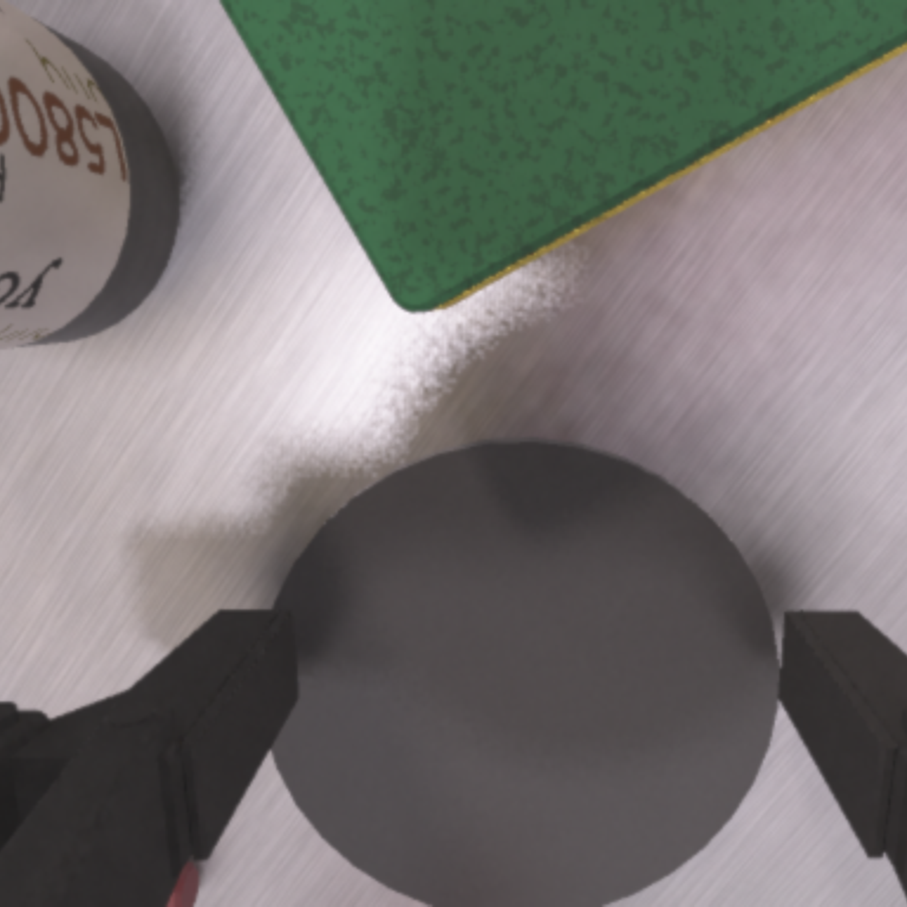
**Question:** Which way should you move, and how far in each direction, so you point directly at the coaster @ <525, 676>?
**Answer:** 0.002 m left, then 0.007 m down

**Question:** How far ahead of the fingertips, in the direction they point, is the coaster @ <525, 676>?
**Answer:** 0.006 m

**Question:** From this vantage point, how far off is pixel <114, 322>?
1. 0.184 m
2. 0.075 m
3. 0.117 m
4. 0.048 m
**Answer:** 3.

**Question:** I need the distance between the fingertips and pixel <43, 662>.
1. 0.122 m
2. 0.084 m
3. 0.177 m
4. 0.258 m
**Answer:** 2.

